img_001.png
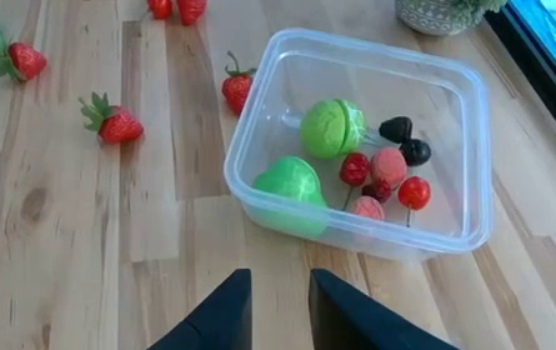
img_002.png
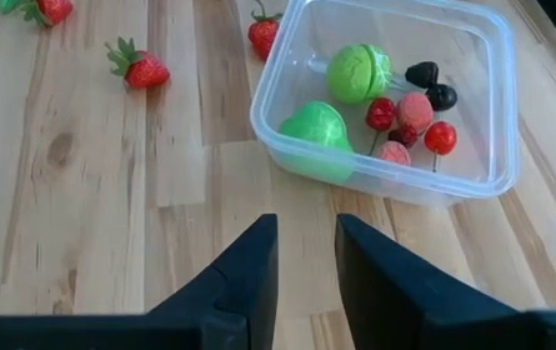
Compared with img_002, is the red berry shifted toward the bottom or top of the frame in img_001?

bottom

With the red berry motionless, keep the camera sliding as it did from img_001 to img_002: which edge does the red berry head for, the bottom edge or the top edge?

the top edge

